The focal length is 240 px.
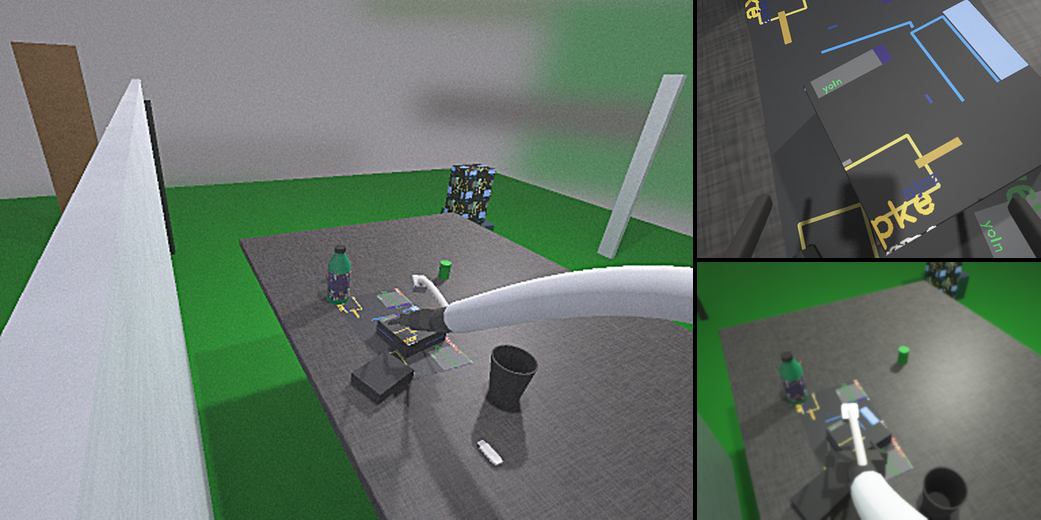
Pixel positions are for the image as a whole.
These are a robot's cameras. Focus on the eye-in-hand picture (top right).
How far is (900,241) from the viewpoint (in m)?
0.12

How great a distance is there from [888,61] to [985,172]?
87 millimetres

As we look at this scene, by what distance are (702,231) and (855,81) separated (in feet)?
0.51

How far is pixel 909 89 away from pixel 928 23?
0.05 m

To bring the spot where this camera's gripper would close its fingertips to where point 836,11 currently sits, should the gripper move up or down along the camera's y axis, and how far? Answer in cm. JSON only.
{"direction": "up", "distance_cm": 13.7}

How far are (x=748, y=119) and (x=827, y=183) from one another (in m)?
0.09

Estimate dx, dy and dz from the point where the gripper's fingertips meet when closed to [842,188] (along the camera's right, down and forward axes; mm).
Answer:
(-28, 14, 77)

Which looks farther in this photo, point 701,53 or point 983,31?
point 701,53

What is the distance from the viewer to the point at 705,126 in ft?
0.66

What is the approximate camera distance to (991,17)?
20.0cm

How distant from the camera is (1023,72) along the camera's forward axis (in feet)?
0.46

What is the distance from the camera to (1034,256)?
144 mm

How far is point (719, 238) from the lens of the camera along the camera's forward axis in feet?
0.56

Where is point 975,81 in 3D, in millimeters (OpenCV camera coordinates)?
(64, -28, 143)

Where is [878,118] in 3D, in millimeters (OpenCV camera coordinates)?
(6, -6, 143)

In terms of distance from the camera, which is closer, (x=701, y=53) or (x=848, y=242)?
(x=848, y=242)

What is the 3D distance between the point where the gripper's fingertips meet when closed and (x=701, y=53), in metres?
0.24

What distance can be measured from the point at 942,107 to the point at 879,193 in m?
0.06

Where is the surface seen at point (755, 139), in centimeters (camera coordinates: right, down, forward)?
(-9.0, 0.9, 19.1)

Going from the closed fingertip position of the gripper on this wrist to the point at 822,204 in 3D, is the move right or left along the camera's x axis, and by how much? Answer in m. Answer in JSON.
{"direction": "left", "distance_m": 0.041}

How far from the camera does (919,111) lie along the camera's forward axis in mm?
141

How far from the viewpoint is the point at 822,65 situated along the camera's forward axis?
205mm

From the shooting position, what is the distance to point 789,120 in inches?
7.57

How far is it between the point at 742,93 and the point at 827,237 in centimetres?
13.9

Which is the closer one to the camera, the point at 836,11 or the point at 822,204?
the point at 822,204
